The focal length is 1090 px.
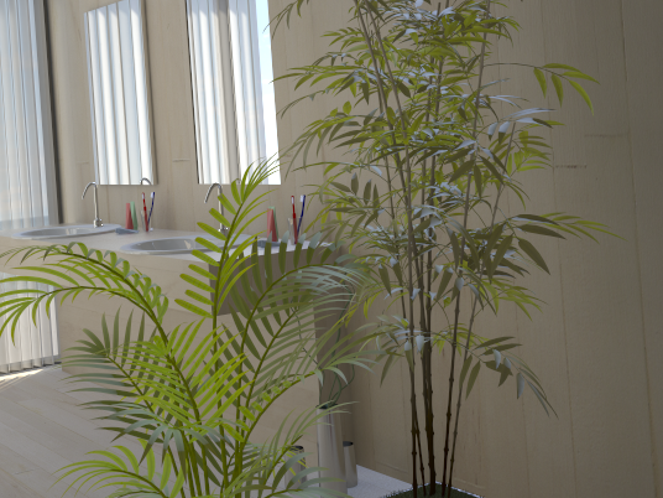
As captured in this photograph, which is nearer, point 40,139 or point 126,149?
point 126,149

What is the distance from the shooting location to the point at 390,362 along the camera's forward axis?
2515 mm

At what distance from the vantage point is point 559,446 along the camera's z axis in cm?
314

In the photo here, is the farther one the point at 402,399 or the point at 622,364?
the point at 402,399

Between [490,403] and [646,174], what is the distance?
0.92 m

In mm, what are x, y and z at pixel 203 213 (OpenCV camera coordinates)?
(-546, -150, 4654)

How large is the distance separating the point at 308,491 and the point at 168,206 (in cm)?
276

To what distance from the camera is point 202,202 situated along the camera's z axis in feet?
15.3

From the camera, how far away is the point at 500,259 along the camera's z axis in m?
2.40

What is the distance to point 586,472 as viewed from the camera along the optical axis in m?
3.07

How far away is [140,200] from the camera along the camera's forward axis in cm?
514

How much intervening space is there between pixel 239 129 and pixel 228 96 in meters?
0.15

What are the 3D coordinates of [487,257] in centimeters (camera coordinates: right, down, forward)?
(34, 2, 243)

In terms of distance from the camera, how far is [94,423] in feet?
15.5

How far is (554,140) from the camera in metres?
2.99

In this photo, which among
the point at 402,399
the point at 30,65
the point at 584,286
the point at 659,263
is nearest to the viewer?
the point at 659,263

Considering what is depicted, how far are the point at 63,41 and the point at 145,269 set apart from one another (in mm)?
2243

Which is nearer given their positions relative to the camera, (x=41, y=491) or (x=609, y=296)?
(x=609, y=296)

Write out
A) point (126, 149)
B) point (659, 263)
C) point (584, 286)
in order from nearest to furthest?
point (659, 263), point (584, 286), point (126, 149)

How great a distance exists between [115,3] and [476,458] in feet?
9.34

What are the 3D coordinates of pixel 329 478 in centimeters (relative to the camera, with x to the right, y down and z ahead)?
(-1, 48, 239)

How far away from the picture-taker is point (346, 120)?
2564mm

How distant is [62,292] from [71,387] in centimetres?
54
